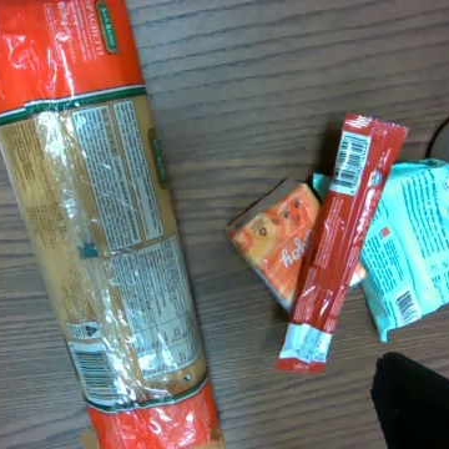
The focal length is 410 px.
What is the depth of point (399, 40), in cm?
23.9
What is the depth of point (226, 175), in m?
0.250
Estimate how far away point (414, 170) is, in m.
0.225
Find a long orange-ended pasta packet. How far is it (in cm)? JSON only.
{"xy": [51, 48], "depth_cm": 19.1}
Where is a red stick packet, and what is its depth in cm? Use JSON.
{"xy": [373, 137], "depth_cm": 21.5}
